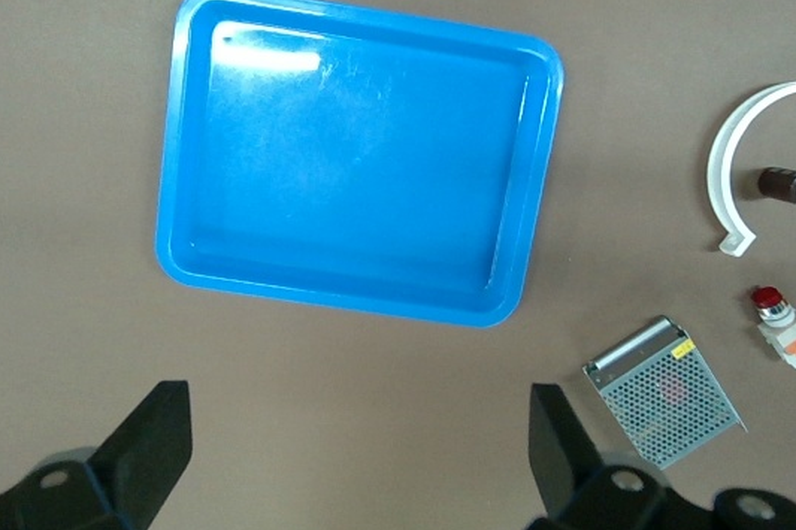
Going by the picture from the wrist, should the gripper shift up or shift down to point at the blue tray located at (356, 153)?
Answer:
Up.
Is the blue tray left or right of the robot hand?
Answer:
Left.
How far ahead of your fingertips is the blue tray, counting only the way the gripper faces, in cm?
Answer:
37.5 centimetres.
